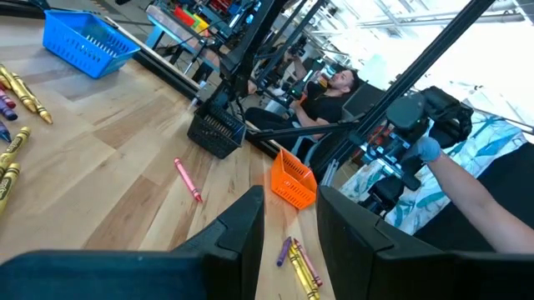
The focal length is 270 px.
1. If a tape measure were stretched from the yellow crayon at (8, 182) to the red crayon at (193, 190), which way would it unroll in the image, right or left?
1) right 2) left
1)
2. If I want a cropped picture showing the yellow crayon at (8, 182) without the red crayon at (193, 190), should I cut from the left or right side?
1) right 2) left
1)
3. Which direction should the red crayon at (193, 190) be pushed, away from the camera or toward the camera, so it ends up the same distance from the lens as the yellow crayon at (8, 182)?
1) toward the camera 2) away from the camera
1)
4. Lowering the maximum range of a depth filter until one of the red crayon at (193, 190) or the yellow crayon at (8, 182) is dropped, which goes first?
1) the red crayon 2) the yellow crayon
1)
